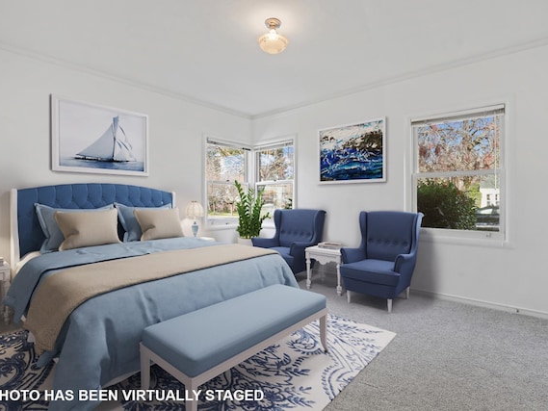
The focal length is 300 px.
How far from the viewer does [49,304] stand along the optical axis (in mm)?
1951

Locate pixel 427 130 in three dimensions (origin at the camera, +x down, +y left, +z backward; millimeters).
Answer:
(-943, -1926, -3737)

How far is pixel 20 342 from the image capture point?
2607 millimetres

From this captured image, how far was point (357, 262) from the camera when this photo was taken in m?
3.66

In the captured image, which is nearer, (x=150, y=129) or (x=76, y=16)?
(x=76, y=16)

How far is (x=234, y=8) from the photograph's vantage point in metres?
2.46

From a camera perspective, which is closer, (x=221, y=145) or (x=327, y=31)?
(x=327, y=31)

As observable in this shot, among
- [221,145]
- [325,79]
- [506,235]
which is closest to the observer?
[506,235]

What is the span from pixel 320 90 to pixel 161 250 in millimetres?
3035

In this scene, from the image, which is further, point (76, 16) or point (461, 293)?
point (461, 293)

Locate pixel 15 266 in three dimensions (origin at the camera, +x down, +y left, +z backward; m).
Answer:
(0.58, 2.48, -3.04)

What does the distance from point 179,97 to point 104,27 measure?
1761mm

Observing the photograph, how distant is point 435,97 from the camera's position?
3.55m

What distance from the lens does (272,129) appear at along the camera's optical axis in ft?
17.6

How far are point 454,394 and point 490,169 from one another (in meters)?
2.50

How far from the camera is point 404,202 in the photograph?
12.5 ft

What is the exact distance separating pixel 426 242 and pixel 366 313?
123cm

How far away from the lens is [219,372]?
1616mm

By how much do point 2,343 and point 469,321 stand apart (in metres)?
4.15

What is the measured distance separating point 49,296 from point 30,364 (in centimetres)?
68

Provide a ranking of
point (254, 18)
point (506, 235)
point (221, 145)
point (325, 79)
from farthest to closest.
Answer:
point (221, 145) > point (325, 79) > point (506, 235) > point (254, 18)

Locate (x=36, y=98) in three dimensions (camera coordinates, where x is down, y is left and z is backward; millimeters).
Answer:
(-1142, 2534, -3365)

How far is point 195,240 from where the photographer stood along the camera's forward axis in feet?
11.7
